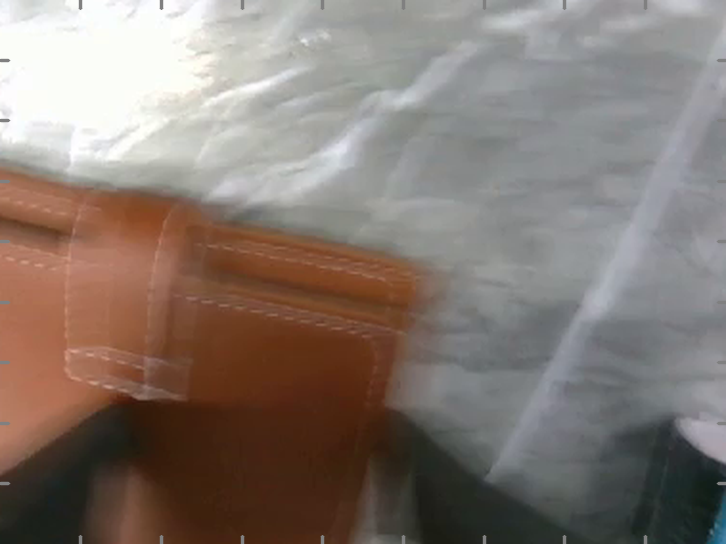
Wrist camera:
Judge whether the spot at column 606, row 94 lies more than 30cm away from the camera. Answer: no
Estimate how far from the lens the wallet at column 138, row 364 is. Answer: roughly 13.2cm
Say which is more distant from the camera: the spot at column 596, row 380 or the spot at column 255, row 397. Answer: the spot at column 596, row 380
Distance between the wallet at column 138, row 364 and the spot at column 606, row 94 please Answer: roughly 9.9cm
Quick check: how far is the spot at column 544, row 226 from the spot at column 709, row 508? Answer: roughly 5.9cm
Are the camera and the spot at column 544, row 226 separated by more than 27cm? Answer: no
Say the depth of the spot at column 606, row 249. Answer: roughly 15.3cm
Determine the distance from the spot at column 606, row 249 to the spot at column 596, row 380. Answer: roughly 2.7cm
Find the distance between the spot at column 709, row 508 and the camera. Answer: roughly 13.8cm
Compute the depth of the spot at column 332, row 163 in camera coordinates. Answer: roughly 14.8cm
